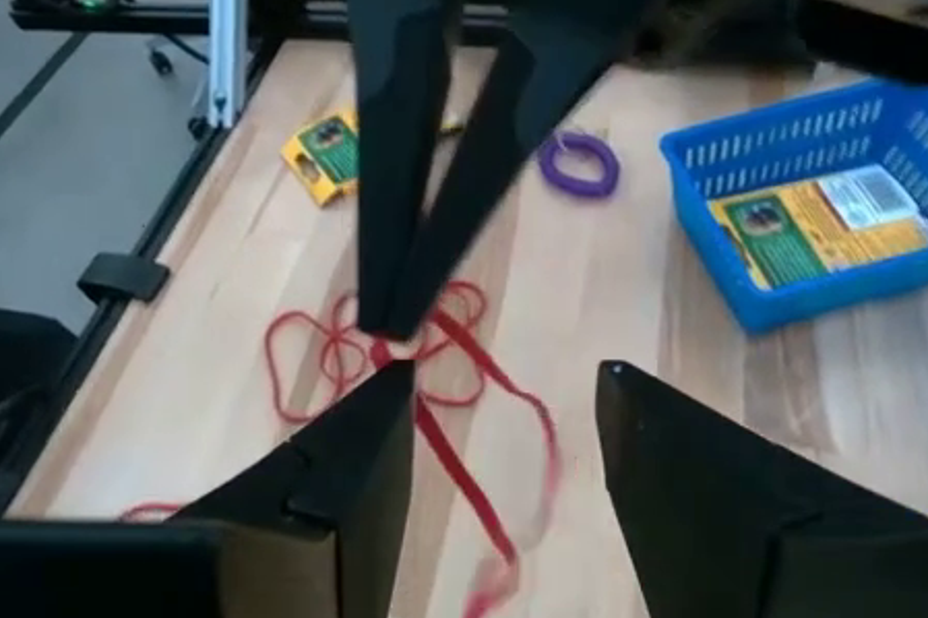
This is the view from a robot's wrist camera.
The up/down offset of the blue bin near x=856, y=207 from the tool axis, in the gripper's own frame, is 4cm down.
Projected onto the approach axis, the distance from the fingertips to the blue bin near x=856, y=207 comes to 27cm.
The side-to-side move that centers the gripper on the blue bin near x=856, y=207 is 22cm to the right.
